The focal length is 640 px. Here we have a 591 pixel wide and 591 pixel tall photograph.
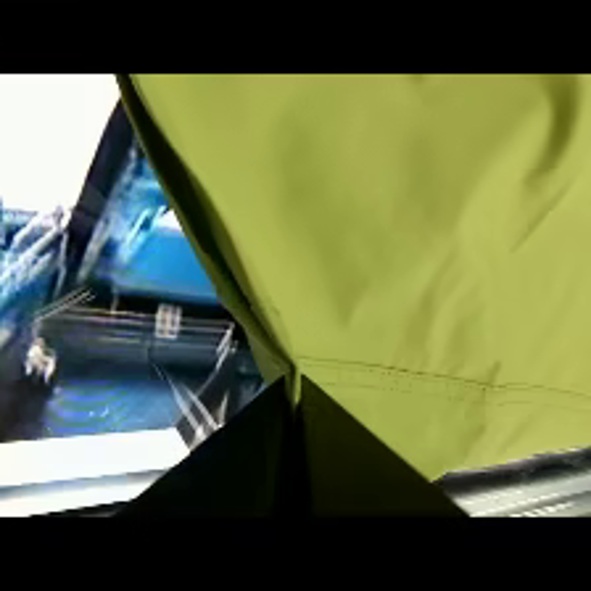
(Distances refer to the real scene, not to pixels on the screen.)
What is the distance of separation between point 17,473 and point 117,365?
4.6cm

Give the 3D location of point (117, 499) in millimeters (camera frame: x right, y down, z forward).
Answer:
(-55, 67, 219)

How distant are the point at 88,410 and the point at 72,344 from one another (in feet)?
0.079

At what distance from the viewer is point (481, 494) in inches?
12.47

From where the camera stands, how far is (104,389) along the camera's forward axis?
0.203 metres

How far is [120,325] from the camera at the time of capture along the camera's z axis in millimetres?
197

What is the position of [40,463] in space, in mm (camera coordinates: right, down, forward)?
(-75, 50, 202)

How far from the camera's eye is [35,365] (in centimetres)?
19.1

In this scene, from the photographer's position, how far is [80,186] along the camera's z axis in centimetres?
17.6

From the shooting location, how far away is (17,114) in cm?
16.4

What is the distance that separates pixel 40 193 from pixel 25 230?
0.011 meters

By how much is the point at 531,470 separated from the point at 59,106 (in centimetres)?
28.6

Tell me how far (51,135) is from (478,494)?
0.259m

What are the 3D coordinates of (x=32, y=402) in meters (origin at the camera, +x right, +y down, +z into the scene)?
(-0.074, 0.030, 0.194)

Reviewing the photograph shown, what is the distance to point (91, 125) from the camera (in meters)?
0.171

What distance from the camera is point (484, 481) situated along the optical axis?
0.315 meters

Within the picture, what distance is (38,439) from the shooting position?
0.199 meters
